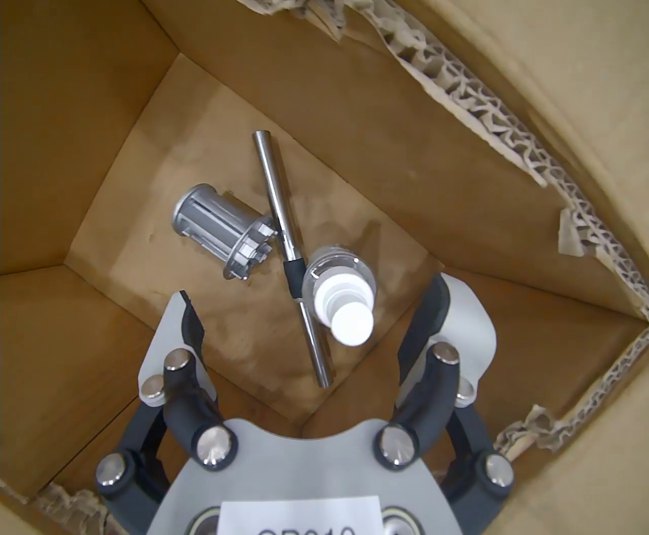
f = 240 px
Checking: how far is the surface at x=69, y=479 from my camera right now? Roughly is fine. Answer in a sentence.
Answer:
In this image, the depth of the surface at x=69, y=479 is roughly 115 mm.
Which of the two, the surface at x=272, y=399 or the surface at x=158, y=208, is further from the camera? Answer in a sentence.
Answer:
For the surface at x=272, y=399 versus the surface at x=158, y=208, the deeper object is the surface at x=272, y=399.
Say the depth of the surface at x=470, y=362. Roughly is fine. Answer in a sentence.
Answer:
The estimated depth of the surface at x=470, y=362 from the camera is 74 mm.
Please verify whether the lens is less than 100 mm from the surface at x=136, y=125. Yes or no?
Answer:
No.
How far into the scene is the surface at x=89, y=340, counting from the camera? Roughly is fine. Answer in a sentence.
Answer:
Seen from the camera, the surface at x=89, y=340 lies at a depth of 185 mm.
